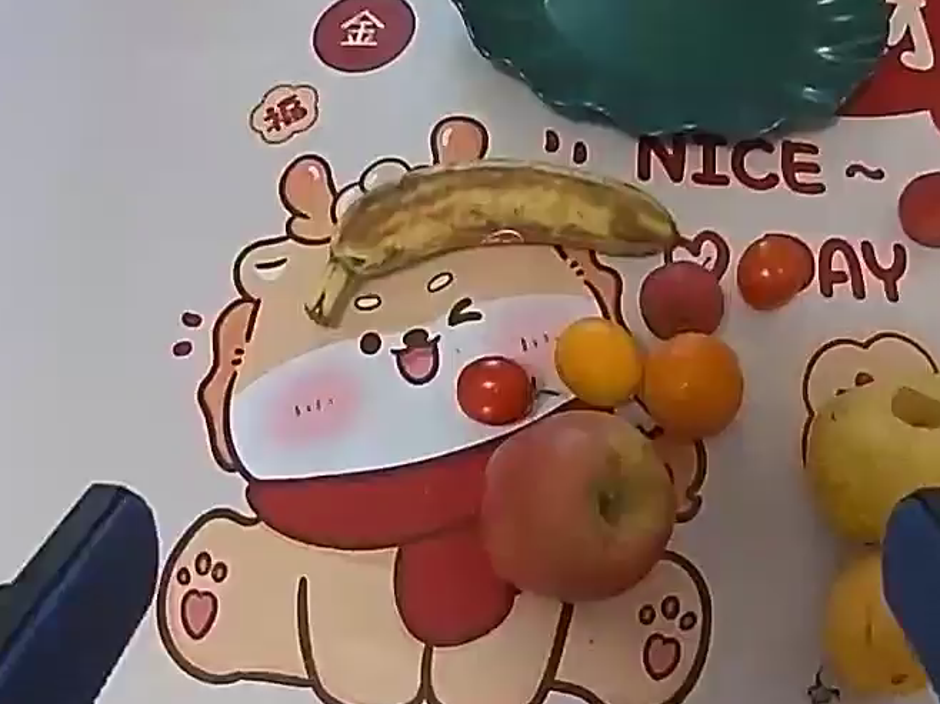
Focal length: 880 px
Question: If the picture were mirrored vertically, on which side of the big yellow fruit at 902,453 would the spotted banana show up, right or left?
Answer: left

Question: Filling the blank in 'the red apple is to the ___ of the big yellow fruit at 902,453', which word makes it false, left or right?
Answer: right

